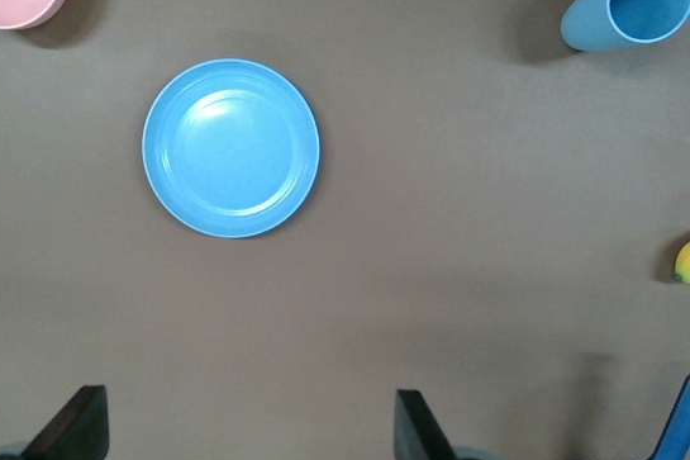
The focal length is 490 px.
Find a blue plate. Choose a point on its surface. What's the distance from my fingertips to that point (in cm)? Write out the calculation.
Where the fingertips would meet: pixel (255, 401), depth ~ 16.4 cm
Blue plate: pixel (231, 146), depth ~ 56.2 cm
Forward = object depth - fingertip depth = 56.2 - 16.4 = 39.8 cm
Right of the fingertips ~ -5.4 cm
Down from the fingertips ~ -14.7 cm
Total distance = sqrt(forward**2 + right**2 + down**2) = sqrt(39.8**2 + (-5.4)**2 + (-14.7)**2) = 42.8 cm
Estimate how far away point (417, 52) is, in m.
0.551
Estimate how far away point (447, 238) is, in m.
0.582
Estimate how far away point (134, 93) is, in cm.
56.2
